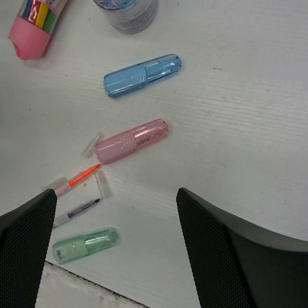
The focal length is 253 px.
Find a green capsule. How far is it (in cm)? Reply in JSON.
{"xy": [86, 244], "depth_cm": 29.7}
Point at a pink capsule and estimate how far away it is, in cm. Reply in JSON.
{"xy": [132, 142], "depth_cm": 27.2}
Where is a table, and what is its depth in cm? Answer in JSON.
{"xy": [242, 96], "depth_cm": 24.8}
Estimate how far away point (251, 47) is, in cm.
24.3
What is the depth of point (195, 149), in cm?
26.4
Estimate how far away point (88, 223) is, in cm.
30.7
